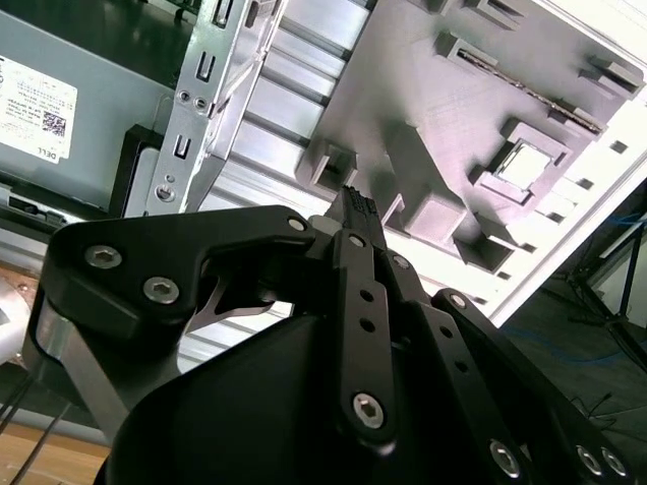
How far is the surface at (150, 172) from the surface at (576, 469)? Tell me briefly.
The straight-line distance between the surface at (150, 172) and the surface at (576, 469) is 18.9 cm.
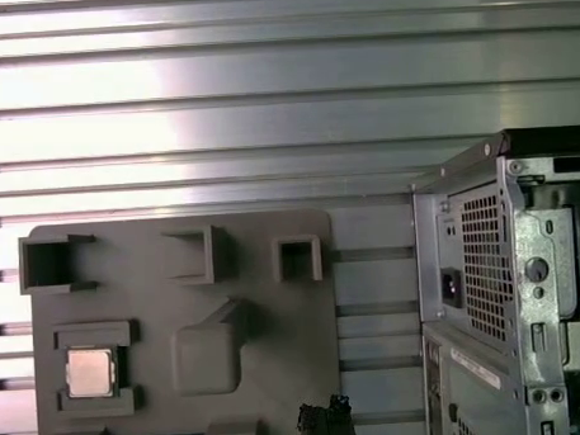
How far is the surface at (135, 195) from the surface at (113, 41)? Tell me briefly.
The straight-line distance between the surface at (135, 195) and the surface at (113, 41) is 11.8 cm.
